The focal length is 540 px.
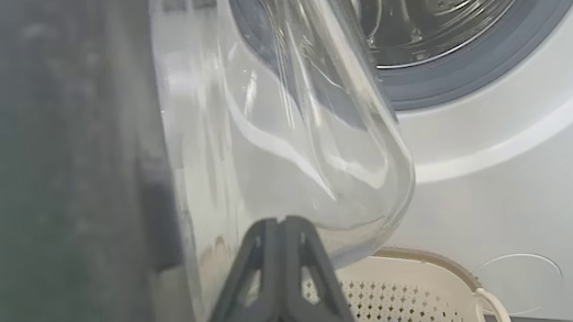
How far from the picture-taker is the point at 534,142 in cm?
51.8

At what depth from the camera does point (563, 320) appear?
683mm

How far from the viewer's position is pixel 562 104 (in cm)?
50.4

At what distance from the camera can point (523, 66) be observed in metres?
0.493

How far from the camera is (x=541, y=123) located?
0.515m

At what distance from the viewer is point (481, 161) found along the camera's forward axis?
541 mm

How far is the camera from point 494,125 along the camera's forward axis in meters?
0.528

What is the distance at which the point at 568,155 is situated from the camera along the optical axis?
1.709ft

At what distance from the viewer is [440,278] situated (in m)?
0.590
